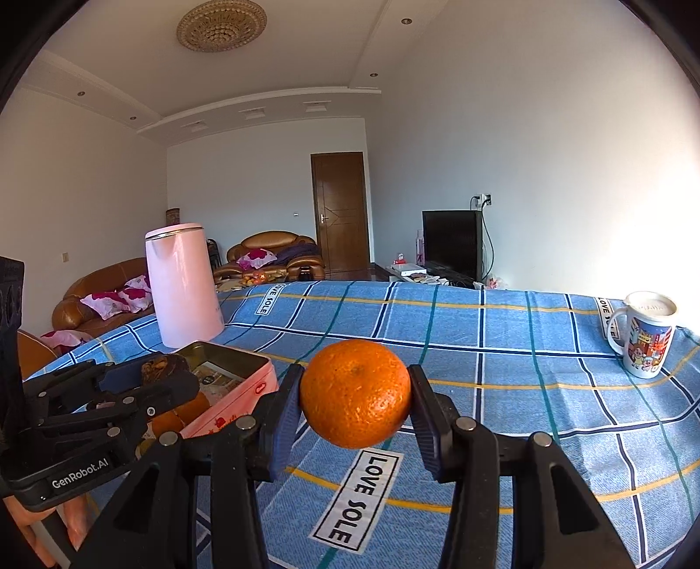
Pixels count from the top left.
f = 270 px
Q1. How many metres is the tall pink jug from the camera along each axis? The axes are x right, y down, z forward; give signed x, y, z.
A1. (-0.290, 0.020, 0.410)

